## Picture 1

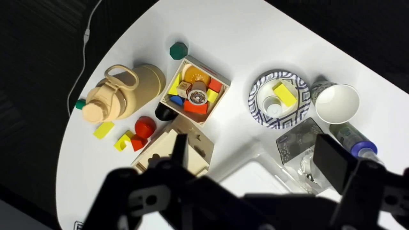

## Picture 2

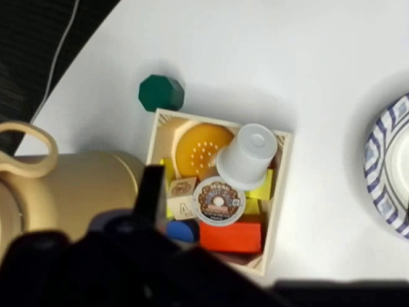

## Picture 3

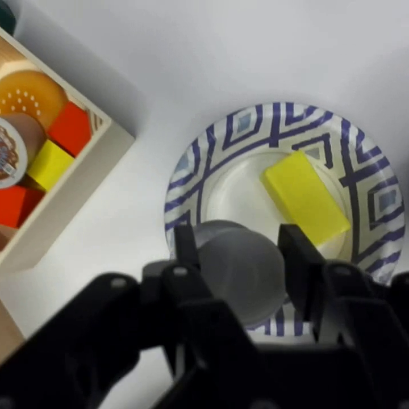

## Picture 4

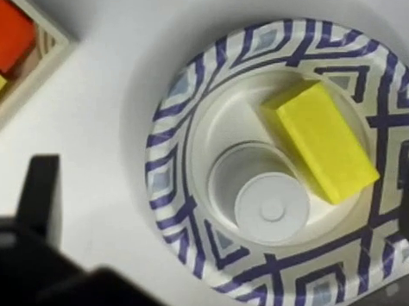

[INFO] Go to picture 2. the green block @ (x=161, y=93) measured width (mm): 34
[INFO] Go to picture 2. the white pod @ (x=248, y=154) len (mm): 61
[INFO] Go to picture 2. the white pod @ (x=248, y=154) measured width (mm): 40
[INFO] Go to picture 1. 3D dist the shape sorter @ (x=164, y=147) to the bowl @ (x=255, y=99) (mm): 262
